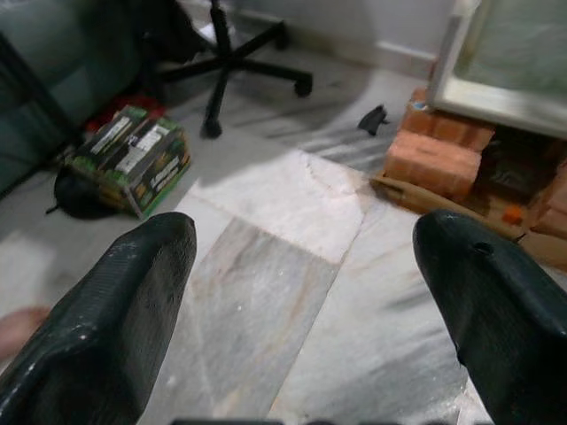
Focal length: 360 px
- Guess how far the point at [529, 314] is from the lens.
- The image puts the point at [529, 314] at a depth of 5.9 centimeters.
- Guess how far the point at [151, 274] is from the lens.
- The image puts the point at [151, 274] at a depth of 6.9 centimeters.
- Guess how far the point at [244, 320] is from the lens.
- The image puts the point at [244, 320] at a depth of 79.4 centimeters.
